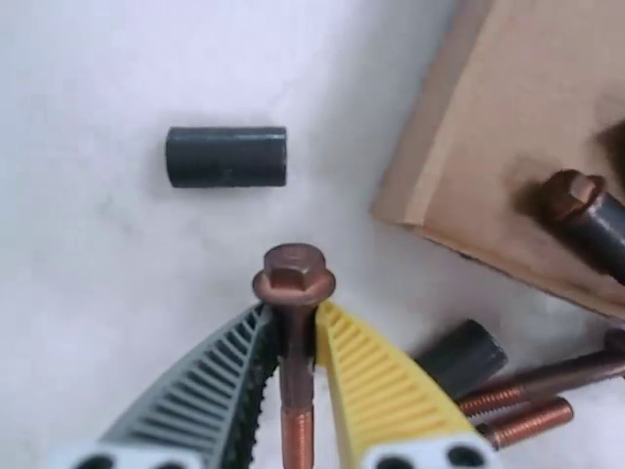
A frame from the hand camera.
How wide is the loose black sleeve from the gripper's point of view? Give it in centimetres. To fit around the loose black sleeve, the fingers should spread 1.8 centimetres.
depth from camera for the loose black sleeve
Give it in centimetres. In camera coordinates, the loose black sleeve has a depth of 13.0 centimetres.
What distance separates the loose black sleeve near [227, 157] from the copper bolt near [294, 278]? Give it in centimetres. The segment joining the loose black sleeve and the copper bolt has a length of 4.3 centimetres.
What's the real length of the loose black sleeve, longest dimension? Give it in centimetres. The estimated length of the loose black sleeve is 3.5 centimetres.
